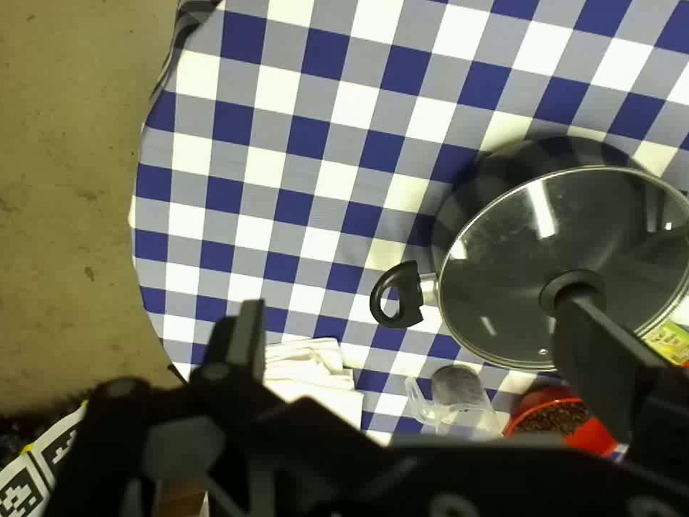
Now find how far the point at (86, 223) is from the point at (596, 107). (in centimetres)
Answer:
135.8cm
Find the depth of the point at (72, 164). (in centimetres)
Answer:
136.7cm
how far away is the point at (509, 472) from the point at (72, 164)
(in centimetres)
Answer:
151.0cm
I need to know which is nearer the camera, the point at (596, 107) or the point at (117, 318).
Answer:
The point at (596, 107)
Compare the depth of the point at (86, 223) and the point at (204, 154); which is closer to the camera?
Answer:
The point at (204, 154)
